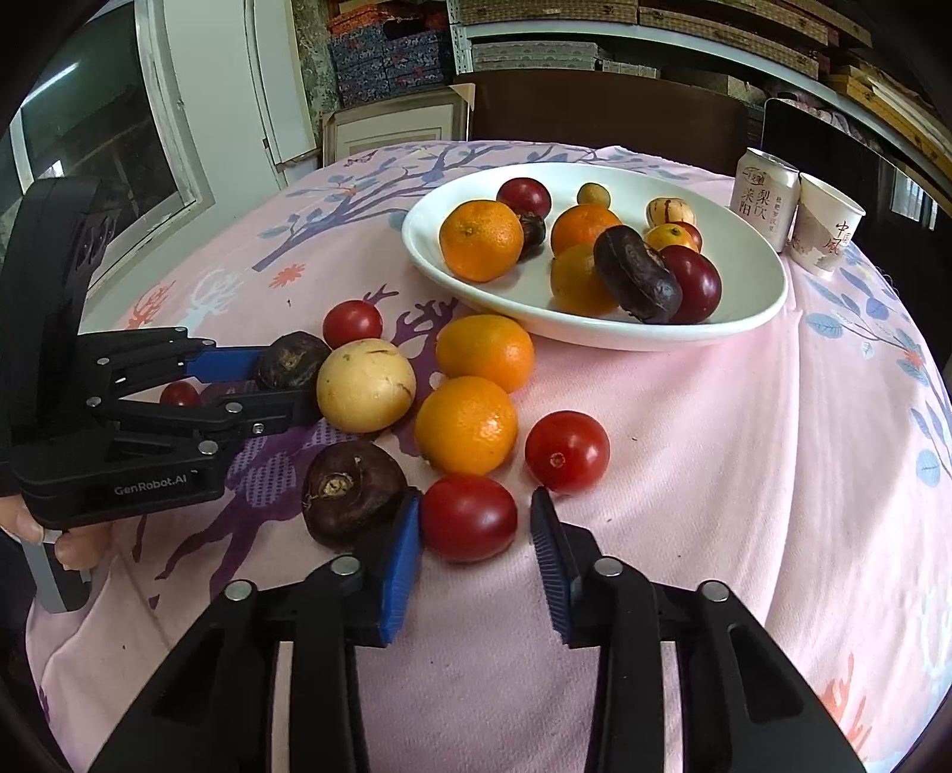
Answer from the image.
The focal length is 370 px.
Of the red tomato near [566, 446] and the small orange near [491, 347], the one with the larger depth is the small orange.
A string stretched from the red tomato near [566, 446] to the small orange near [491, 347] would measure 5 centimeters.
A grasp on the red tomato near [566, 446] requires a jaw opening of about 3 centimeters.
